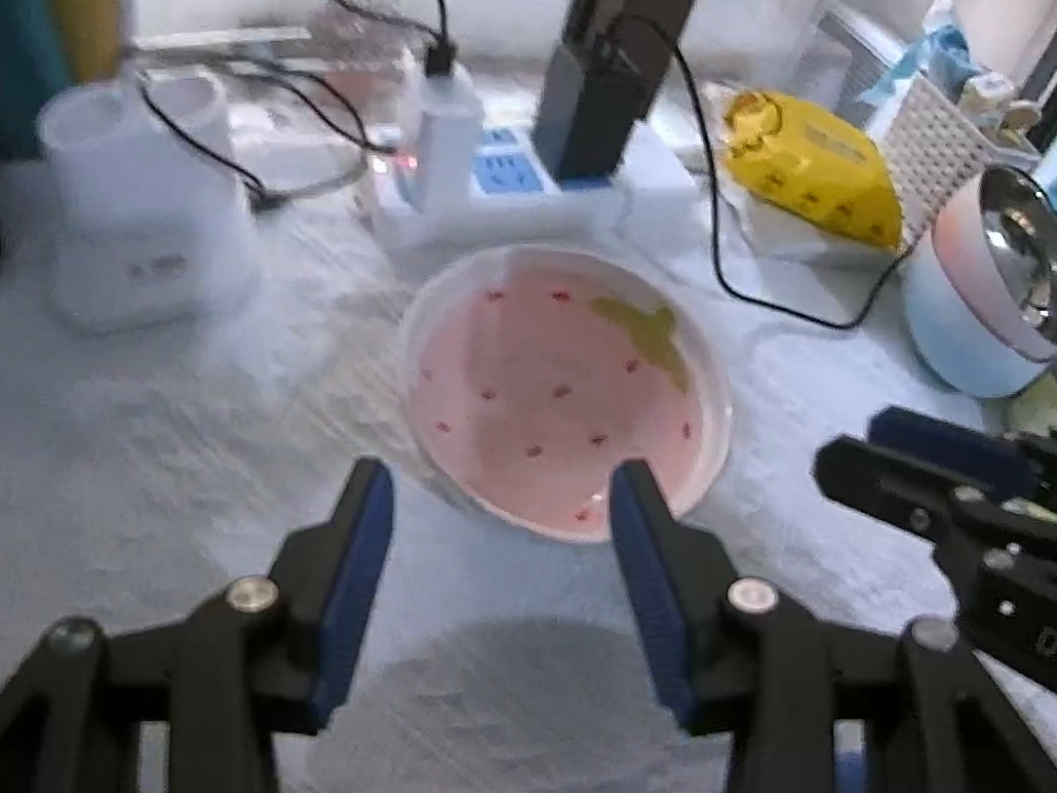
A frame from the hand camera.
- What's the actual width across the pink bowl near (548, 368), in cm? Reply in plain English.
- I'd estimate 11.9cm.
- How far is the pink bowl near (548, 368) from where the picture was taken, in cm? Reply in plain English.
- Close to 26.3cm.
